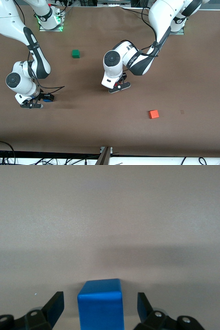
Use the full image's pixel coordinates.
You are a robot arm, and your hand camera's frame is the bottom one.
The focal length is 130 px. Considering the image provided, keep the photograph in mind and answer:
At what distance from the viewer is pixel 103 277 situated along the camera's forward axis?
0.20 metres

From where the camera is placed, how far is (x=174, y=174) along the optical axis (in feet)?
0.60

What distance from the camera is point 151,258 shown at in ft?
0.63

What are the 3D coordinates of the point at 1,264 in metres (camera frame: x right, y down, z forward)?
(-0.163, 0.025, 0.197)

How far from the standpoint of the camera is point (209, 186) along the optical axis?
7.17 inches

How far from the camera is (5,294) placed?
200mm

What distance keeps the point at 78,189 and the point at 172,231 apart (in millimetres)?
144

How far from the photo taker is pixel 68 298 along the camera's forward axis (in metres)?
0.20

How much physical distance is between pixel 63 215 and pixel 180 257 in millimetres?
178

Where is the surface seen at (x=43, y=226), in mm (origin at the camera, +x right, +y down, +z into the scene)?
(-98, -31, 191)

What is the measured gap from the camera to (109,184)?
0.18 meters

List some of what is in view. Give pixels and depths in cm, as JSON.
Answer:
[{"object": "blue block", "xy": [100, 303], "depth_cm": 14.6}]

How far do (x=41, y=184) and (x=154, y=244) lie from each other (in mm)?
182

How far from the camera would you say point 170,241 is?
0.621ft

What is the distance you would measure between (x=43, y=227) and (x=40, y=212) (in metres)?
0.02
